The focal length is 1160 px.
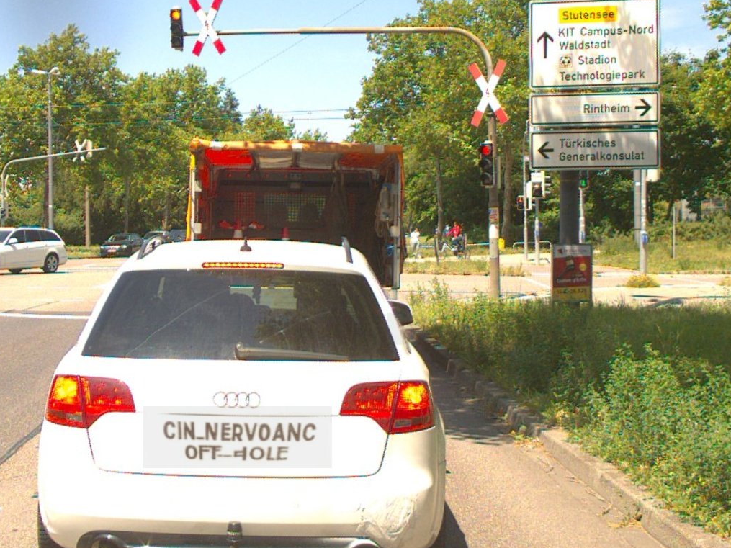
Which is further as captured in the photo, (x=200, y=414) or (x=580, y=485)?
(x=580, y=485)

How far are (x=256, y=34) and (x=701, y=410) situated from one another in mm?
19191

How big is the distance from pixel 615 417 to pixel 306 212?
7.88 meters

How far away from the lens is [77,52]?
2915 inches

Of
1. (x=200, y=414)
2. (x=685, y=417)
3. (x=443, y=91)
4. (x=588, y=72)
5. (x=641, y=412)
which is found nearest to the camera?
(x=200, y=414)

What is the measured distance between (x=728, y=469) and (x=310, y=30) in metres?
19.9

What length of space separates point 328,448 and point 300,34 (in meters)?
21.3

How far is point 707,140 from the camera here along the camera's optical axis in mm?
67744

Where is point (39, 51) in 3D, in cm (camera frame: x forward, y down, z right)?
(7421, -1389, -2127)

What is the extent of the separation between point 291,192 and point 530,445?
23.5 feet

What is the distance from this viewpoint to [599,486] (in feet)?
23.3

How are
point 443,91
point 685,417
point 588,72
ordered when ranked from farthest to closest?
point 443,91 → point 588,72 → point 685,417

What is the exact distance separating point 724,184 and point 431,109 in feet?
52.2

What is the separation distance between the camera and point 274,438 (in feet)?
14.5

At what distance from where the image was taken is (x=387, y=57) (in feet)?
232

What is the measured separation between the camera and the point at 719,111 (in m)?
58.4

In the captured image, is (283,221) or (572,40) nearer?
(283,221)

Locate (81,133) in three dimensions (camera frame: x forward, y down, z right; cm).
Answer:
(7393, -868, -1836)

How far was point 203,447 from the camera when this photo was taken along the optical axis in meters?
4.37

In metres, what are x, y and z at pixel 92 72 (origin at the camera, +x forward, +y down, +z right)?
(75.62, -12.77, -18.09)

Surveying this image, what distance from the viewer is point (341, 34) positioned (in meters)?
24.6

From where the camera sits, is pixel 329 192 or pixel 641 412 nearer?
pixel 641 412

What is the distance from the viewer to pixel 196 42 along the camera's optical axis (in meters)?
25.0
